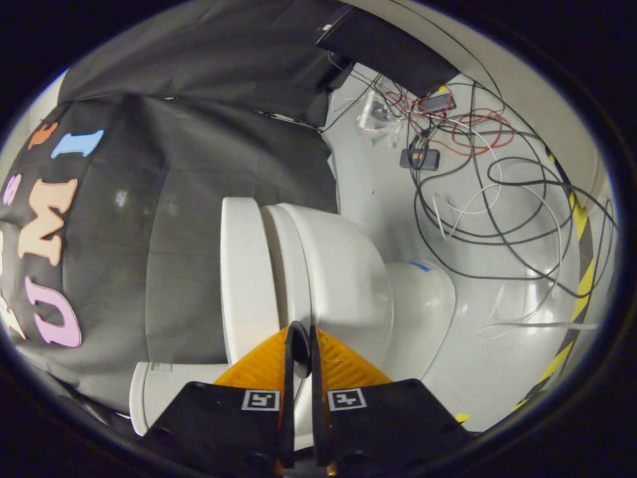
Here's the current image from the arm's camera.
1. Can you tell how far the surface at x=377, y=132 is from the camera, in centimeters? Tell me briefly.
It's about 59.5 cm away.
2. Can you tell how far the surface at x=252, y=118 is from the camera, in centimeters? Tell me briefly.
It's about 77.2 cm away.
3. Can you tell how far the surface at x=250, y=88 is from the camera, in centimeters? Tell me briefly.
It's about 67.4 cm away.
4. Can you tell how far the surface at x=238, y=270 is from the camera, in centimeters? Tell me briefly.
It's about 14.2 cm away.
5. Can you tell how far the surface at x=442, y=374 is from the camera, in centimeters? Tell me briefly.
It's about 30.9 cm away.
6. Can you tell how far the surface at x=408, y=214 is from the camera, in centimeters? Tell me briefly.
It's about 50.3 cm away.
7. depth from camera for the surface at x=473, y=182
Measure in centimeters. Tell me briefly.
It's about 34.1 cm away.
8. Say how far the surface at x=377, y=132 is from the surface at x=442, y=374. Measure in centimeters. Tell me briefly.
roughly 76.3 cm
